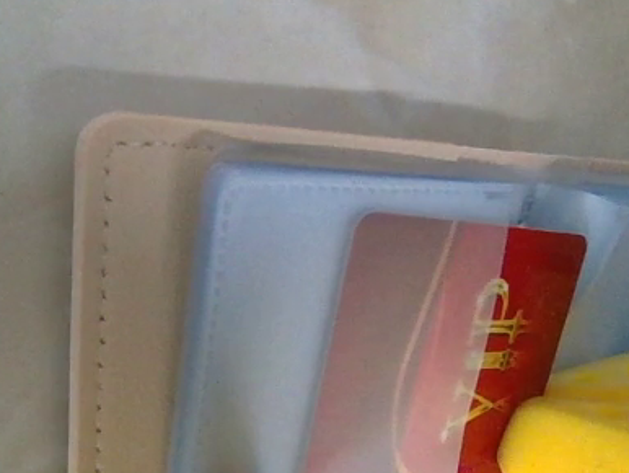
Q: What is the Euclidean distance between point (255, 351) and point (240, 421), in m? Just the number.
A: 0.010
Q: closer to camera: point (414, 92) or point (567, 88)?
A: point (414, 92)
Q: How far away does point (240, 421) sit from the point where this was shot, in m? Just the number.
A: 0.089
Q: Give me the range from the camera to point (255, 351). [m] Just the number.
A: 0.089
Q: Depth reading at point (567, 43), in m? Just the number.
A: 0.135
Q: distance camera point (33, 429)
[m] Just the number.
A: 0.078
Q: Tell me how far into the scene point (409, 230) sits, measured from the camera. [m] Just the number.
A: 0.099
